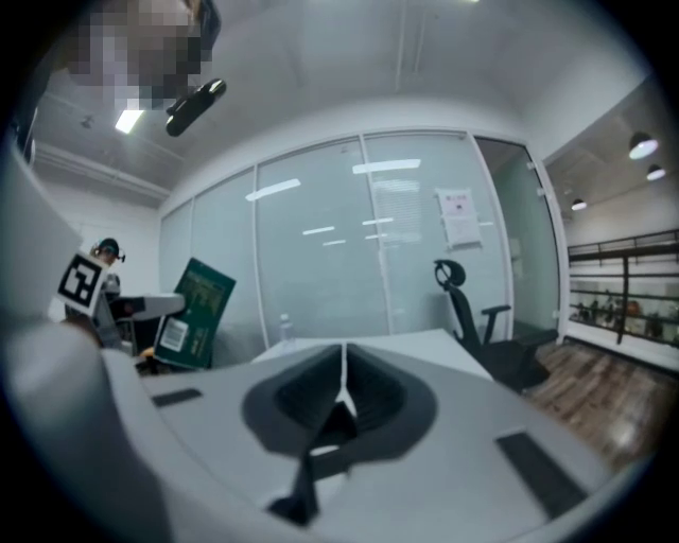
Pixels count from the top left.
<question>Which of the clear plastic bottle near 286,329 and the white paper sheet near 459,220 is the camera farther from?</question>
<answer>the white paper sheet</answer>
